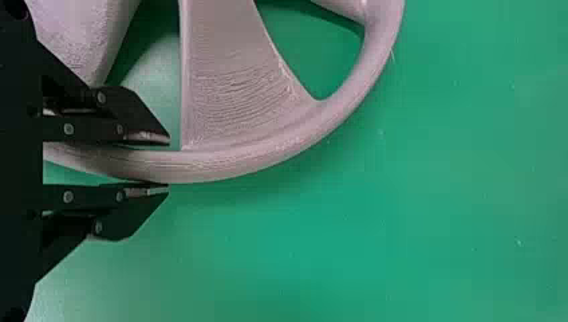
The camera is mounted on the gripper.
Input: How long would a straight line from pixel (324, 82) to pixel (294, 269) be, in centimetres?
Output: 14.0 centimetres
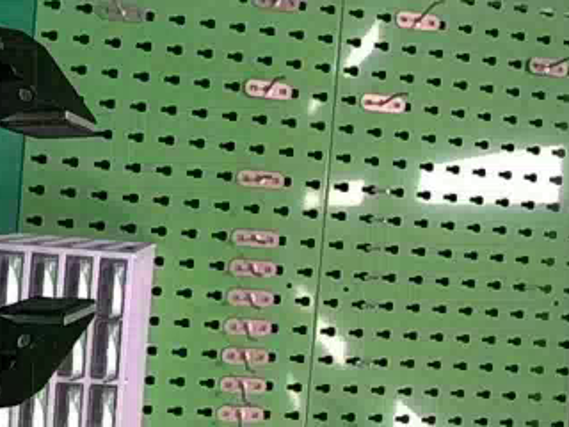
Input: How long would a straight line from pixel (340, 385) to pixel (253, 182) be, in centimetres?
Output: 38.1 centimetres
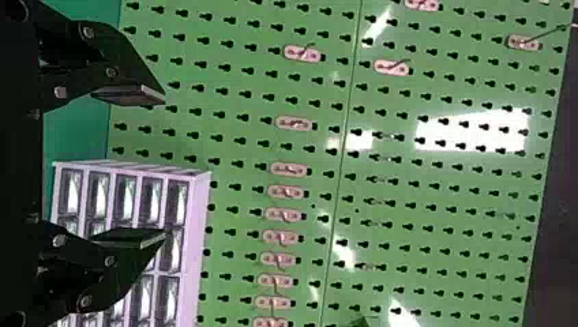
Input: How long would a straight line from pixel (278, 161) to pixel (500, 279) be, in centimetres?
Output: 61.5 centimetres
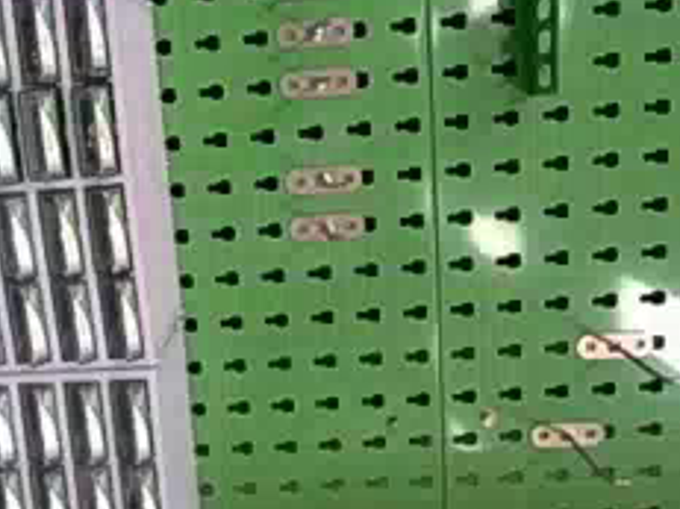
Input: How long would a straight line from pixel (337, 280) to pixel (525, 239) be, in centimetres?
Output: 20.1 centimetres
